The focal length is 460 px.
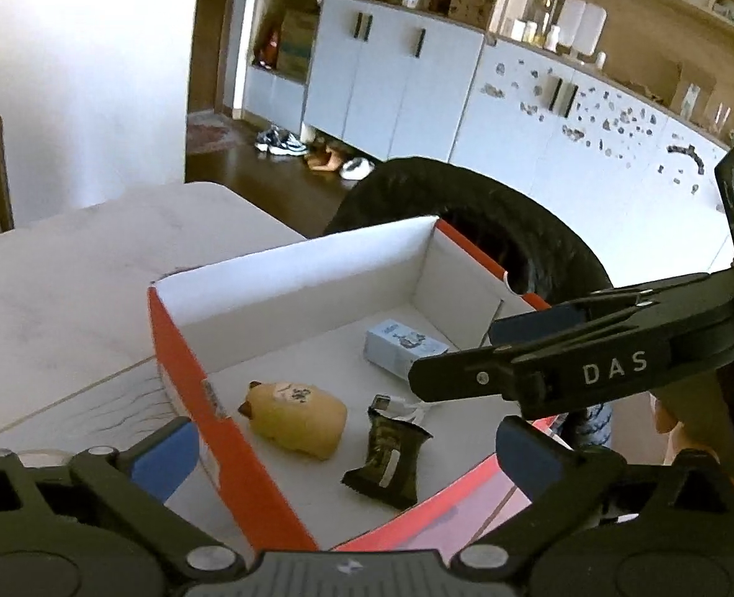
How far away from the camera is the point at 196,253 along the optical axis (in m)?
0.50

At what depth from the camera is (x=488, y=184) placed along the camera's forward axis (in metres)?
0.75

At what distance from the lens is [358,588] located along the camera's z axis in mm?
53

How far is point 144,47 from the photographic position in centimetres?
100.3

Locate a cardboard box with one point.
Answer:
(291, 259)

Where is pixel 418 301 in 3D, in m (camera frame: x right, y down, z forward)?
(0.055, 0.003, 0.499)

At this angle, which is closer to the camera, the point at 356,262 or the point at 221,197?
the point at 356,262

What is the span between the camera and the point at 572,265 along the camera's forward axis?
664mm

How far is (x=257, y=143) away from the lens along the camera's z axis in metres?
2.62

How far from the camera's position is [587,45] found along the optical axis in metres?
1.68

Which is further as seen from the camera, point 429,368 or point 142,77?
point 142,77

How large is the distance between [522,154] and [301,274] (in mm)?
1732

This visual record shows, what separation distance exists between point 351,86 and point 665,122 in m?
1.57

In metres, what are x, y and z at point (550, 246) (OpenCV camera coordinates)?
(0.285, -0.081, 0.680)

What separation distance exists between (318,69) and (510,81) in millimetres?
1149

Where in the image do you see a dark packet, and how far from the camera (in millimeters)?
[391, 458], 316 millimeters

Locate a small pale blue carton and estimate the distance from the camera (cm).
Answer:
(403, 340), 39.9 cm

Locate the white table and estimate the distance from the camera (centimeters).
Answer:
(12,300), 37.8 centimeters

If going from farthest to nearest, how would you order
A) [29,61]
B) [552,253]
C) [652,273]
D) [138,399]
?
1. [652,273]
2. [29,61]
3. [552,253]
4. [138,399]

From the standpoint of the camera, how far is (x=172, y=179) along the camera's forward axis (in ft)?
4.36

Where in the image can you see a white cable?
(412,405)

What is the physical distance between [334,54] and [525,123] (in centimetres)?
114.2
